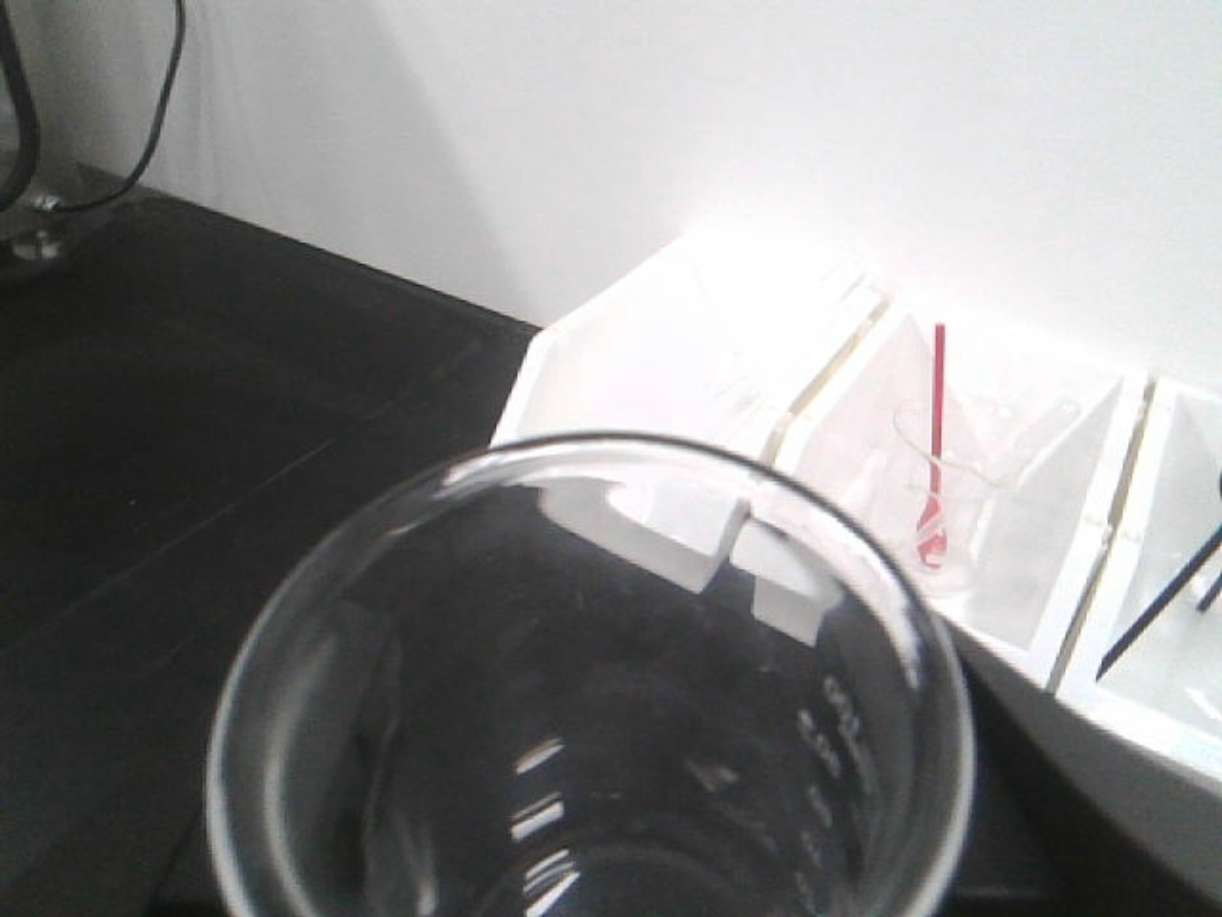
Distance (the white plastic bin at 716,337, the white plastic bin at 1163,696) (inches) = 14.1
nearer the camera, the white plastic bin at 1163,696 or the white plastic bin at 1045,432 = white plastic bin at 1163,696
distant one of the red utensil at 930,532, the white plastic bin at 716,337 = white plastic bin
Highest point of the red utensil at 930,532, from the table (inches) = 3.8
